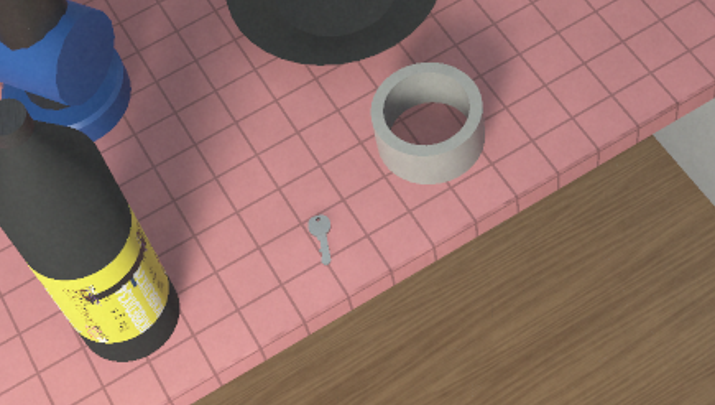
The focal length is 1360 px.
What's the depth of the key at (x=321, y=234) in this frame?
roughly 1183 mm
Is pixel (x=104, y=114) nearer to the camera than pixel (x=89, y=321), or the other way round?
pixel (x=89, y=321)
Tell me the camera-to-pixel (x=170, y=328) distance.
roughly 1150 mm
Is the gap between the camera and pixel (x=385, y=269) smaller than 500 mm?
no
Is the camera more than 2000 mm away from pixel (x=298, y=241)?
no
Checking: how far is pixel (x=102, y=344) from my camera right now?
roughly 1122 mm
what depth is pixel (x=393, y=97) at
roughly 1207 mm
